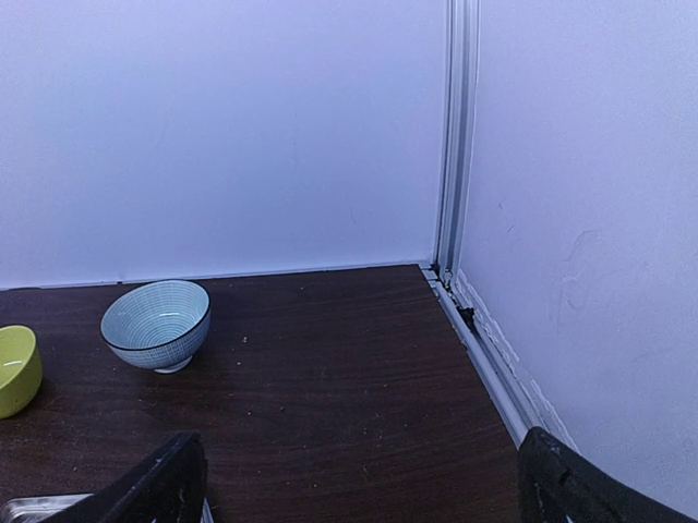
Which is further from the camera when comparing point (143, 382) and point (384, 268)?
point (384, 268)

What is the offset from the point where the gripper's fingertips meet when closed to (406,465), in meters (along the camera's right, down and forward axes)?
(0.036, 0.097, 0.149)

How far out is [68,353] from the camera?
0.325m

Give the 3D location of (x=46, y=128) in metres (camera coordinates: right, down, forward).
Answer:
(-0.419, -0.179, 0.358)

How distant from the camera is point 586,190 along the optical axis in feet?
0.801

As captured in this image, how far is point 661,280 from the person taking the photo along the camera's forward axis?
17.8 cm

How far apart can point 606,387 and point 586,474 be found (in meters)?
0.225

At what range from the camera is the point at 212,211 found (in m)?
0.458

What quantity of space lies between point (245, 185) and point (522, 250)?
0.335 meters

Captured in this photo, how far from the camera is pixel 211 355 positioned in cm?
34.3

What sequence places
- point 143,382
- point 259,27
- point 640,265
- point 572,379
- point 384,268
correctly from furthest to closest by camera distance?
point 384,268 > point 259,27 > point 143,382 > point 572,379 > point 640,265

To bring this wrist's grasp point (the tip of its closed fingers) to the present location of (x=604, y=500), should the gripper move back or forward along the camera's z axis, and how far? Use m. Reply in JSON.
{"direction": "back", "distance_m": 0.041}

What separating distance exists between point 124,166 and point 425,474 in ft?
1.574

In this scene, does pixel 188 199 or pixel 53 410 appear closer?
pixel 53 410

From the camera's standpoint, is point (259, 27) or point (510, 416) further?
point (259, 27)

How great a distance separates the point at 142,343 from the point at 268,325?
0.453ft

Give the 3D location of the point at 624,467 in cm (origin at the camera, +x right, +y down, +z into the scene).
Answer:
(20.4, 15.7, 19.6)

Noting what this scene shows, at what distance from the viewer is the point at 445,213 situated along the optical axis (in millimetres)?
486

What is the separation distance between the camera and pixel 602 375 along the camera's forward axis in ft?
0.765

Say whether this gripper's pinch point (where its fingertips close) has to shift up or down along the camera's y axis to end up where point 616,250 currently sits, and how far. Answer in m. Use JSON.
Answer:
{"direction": "up", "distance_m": 0.061}

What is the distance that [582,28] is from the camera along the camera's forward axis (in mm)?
207

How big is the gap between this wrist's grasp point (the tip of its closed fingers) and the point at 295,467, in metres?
0.182

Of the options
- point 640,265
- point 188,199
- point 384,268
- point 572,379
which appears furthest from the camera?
point 384,268

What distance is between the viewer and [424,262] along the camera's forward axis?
536 mm

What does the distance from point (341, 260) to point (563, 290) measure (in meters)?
0.309

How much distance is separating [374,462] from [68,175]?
0.511 m

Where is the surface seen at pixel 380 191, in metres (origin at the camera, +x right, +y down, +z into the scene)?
(0.034, -0.090, 0.480)
